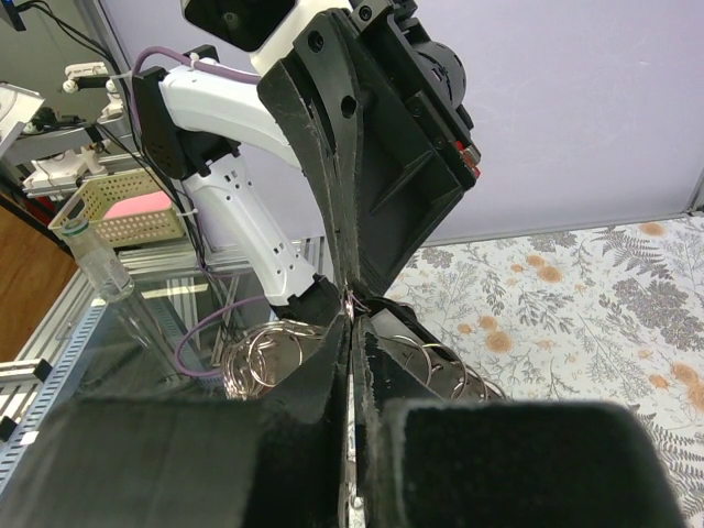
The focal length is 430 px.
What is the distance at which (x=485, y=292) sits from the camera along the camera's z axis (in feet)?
2.408

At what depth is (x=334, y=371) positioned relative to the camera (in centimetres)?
9.4

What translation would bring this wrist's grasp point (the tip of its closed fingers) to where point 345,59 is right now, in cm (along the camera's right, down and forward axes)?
(-0.3, -10.4, 2.7)

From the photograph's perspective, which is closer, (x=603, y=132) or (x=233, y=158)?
(x=233, y=158)

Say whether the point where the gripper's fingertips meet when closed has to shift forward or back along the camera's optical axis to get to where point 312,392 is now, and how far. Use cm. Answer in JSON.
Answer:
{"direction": "back", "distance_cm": 6.7}

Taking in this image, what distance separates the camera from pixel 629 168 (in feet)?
2.677

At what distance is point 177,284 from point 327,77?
780mm

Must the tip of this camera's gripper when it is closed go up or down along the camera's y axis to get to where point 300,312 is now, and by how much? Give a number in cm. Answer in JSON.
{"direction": "down", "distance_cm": 3.9}

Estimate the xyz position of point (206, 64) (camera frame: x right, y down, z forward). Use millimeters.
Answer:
(-143, -195, 408)

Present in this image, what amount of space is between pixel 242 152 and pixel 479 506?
2.688 feet

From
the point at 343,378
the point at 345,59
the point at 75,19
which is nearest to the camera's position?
the point at 343,378

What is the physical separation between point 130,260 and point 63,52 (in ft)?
6.036

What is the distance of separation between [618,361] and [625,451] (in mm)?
678

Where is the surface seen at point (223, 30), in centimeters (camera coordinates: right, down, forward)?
(-6.3, -11.4, 20.4)

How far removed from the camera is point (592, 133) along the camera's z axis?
2.519 ft

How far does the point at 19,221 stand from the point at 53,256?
0.226 m

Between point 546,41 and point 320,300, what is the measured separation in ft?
1.753

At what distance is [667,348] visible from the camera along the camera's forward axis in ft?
1.987

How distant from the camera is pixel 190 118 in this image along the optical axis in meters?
0.420

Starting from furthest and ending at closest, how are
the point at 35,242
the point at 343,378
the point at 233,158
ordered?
the point at 35,242, the point at 233,158, the point at 343,378

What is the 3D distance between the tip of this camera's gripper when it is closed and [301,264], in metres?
0.427

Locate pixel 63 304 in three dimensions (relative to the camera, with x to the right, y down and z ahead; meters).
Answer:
(-0.590, 0.071, 0.859)

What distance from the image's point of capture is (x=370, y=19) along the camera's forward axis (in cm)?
18.6

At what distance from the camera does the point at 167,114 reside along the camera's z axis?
433mm

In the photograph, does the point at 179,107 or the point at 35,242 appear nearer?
the point at 179,107

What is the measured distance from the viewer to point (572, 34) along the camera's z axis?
660 millimetres

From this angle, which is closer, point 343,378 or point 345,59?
point 343,378
